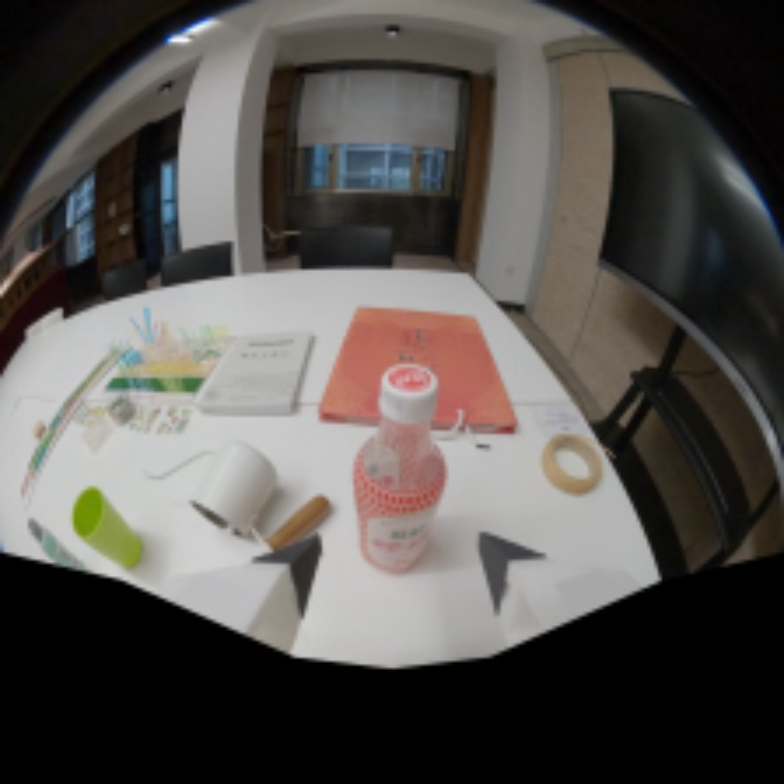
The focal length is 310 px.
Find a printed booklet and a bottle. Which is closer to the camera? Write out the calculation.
Printed booklet: at (257, 372), depth ≈ 49.9 cm
Bottle: at (397, 477), depth ≈ 17.5 cm
Comparison: 17.5 < 49.9
Closer: bottle
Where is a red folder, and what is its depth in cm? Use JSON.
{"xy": [460, 365], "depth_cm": 54.4}
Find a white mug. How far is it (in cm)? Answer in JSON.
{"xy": [236, 481], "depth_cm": 26.8}
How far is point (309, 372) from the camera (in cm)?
52.9
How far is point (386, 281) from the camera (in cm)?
92.7
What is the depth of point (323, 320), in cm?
69.0
